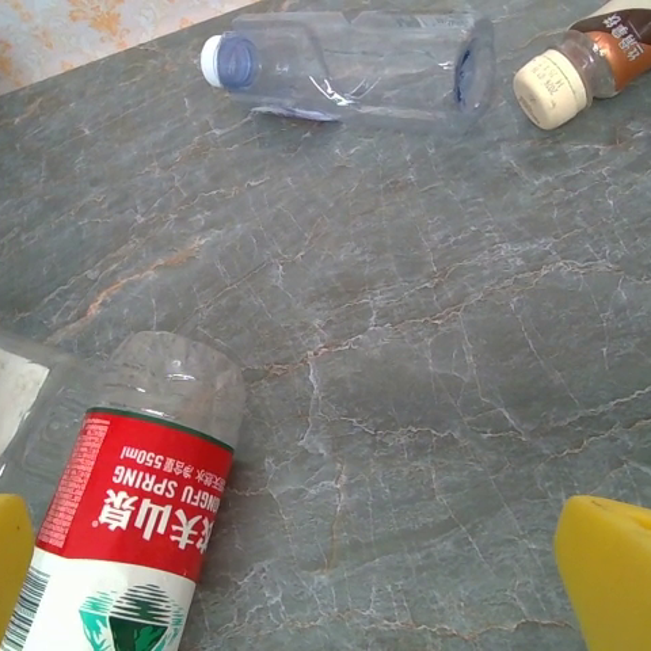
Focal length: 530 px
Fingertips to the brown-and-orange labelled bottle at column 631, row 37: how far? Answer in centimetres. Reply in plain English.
The separation between the fingertips and the brown-and-orange labelled bottle at column 631, row 37 measures 24.6cm.
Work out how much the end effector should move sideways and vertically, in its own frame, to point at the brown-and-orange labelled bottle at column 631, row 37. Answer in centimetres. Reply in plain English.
To line the gripper up with the brown-and-orange labelled bottle at column 631, row 37 in its own frame, it should move 14.2cm to the right and 8.3cm up.
